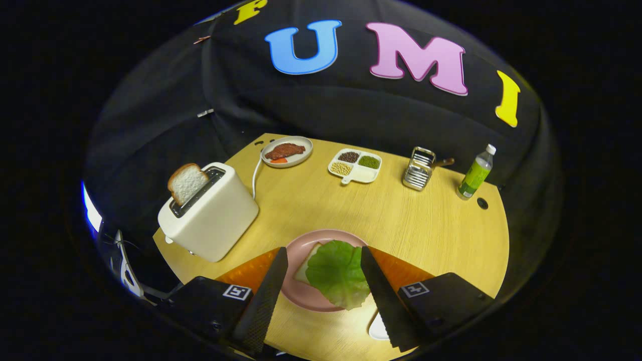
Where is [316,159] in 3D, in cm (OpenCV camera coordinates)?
(-3.3, -11.4, 57.8)

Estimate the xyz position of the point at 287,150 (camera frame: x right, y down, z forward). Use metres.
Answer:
(-0.147, -0.161, 0.597)

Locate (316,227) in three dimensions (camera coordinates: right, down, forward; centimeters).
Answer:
(-2.3, 10.9, 37.4)

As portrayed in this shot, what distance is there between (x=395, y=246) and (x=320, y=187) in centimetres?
27.4

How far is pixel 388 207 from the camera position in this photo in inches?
15.69

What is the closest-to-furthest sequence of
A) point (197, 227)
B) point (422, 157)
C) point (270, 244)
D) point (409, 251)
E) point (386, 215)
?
point (197, 227) < point (409, 251) < point (270, 244) < point (386, 215) < point (422, 157)

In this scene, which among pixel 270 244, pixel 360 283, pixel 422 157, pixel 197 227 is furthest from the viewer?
pixel 422 157

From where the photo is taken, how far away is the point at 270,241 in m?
0.350

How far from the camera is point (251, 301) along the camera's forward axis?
59 mm

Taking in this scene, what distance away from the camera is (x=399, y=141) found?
0.567m

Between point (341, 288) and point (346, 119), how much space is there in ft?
2.031

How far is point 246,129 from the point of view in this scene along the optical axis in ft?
2.750

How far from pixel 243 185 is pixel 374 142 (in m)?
0.519

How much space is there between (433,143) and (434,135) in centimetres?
3.6

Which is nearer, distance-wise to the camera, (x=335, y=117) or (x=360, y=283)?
(x=360, y=283)

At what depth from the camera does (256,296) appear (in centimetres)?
6.5

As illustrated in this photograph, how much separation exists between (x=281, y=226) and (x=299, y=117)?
545 millimetres

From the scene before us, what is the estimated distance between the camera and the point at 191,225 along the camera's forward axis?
0.211 metres

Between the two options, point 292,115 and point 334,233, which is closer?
point 334,233

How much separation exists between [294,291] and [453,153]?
0.720 meters

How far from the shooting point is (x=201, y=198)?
9.40 inches

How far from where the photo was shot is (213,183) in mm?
269

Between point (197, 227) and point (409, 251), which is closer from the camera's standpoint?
point (197, 227)
